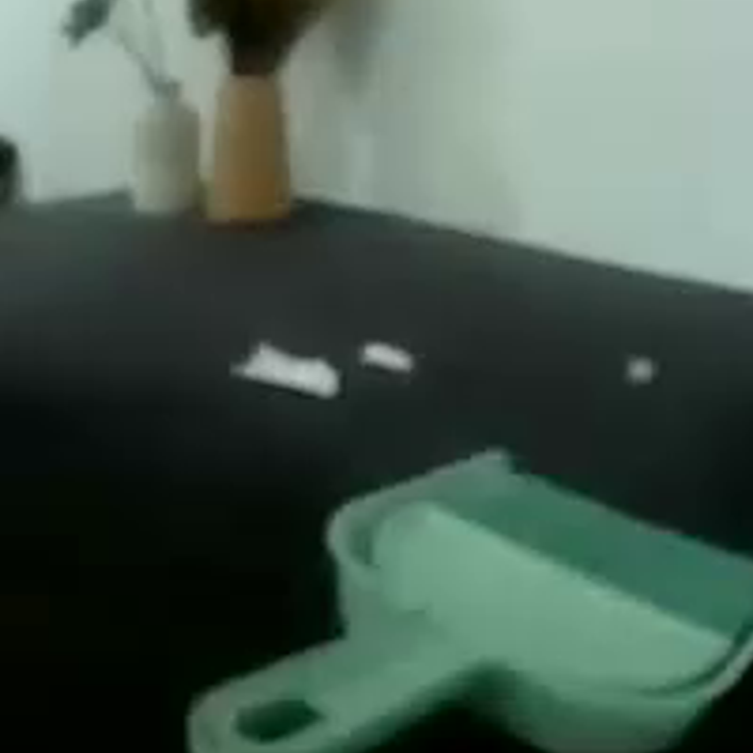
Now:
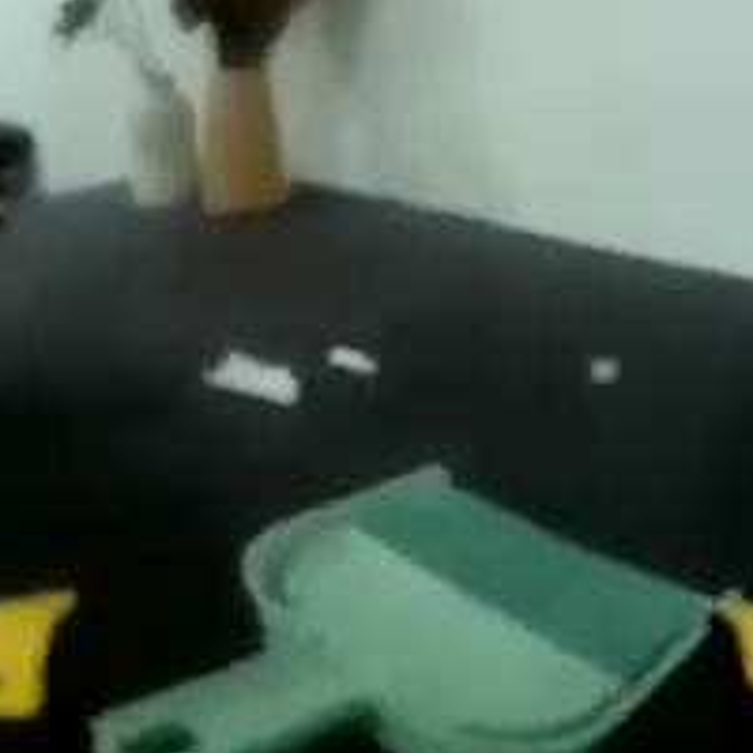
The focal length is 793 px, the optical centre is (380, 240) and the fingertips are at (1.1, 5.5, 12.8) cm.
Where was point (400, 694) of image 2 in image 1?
[528, 657]
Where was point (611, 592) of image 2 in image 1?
[696, 565]
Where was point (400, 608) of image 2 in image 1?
[499, 580]
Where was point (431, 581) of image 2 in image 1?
[522, 555]
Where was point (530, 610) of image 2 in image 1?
[627, 579]
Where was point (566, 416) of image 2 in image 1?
[606, 412]
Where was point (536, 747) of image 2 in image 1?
[658, 705]
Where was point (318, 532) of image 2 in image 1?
[394, 510]
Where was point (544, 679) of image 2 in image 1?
[657, 641]
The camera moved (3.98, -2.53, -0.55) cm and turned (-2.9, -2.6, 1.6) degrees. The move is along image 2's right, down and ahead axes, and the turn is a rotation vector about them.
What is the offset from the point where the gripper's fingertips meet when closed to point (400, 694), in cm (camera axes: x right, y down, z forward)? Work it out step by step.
In image 1: (528, 657)
Lens distortion: too large to triangulate
Estimated depth ≈ 19.1 cm
Right of the camera ≈ 0.6 cm
Down from the camera ≈ 12.4 cm
From the fingertips = (right, down, depth) − fingertips = (0.6, 12.4, 19.1) − (1.1, 5.5, 12.8) = (-0.5, 6.9, 6.3) cm
Between the fingers? no
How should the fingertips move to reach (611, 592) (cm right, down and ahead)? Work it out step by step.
In image 1: (696, 565)
Lens distortion: too large to triangulate
Estimated depth ≈ 23.9 cm
Right of the camera ≈ 7.8 cm
Down from the camera ≈ 11.8 cm
From the fingertips = (right, down, depth) − fingertips = (7.8, 11.8, 23.9) − (1.1, 5.5, 12.8) = (6.7, 6.3, 11.1) cm
Between the fingers? no
